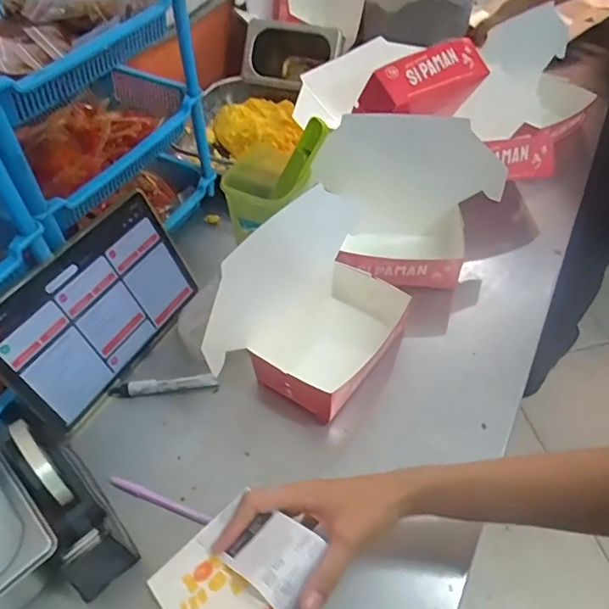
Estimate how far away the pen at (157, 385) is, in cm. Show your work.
Edges: (109, 391), (217, 380)
Physical size across the line of sight ~ 13.0 cm
Size in the image = sqrt((217 - 109)**2 + (391 - 380)**2) = 109 px
Focal length ~ 520 px
Distance from the camera = focal length * physical size / size in the image = 520 * 13.0 / 109 = 62.0 cm
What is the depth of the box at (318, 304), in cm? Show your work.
Edges: (349, 204), (214, 375)
Physical size across the line of sight ~ 24.1 cm
Size in the image = sqrt((349 - 214)**2 + (375 - 204)**2) = 218 px
Distance from the camera = focal length * physical size / size in the image = 520 * 24.1 / 218 = 57.5 cm
